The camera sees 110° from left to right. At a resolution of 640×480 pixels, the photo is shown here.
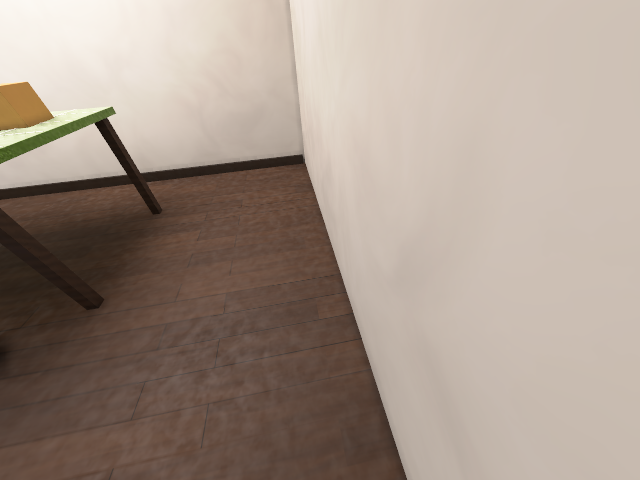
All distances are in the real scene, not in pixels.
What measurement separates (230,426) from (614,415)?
922 millimetres

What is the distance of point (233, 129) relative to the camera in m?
2.10

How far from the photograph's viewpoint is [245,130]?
212.1 centimetres

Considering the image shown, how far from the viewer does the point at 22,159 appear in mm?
1968

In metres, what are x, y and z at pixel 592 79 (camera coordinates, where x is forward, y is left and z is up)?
(0.146, -0.175, 0.103)

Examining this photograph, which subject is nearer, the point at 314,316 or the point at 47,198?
the point at 314,316

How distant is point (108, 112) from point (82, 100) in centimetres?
81.4

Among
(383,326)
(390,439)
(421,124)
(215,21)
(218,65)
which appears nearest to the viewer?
(421,124)

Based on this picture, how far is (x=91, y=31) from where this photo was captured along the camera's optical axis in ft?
5.14

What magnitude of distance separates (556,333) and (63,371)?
4.915 feet

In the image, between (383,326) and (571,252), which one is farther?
(383,326)

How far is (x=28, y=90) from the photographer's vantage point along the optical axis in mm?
1093

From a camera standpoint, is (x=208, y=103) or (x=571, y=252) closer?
(x=571, y=252)

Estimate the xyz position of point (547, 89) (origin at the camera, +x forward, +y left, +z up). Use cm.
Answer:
(17.1, -17.1, 11.3)

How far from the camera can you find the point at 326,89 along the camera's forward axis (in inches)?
35.38

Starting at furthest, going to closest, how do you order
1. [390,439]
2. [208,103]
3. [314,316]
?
1. [208,103]
2. [314,316]
3. [390,439]

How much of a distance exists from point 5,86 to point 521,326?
74.94 inches

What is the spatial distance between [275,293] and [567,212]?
43.39 inches

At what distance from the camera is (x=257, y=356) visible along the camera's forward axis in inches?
36.22

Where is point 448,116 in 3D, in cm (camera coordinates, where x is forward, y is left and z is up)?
(27.4, -15.5, 14.9)

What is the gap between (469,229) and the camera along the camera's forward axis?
26.9cm

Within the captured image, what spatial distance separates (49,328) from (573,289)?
5.758 feet

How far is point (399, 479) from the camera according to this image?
643 millimetres
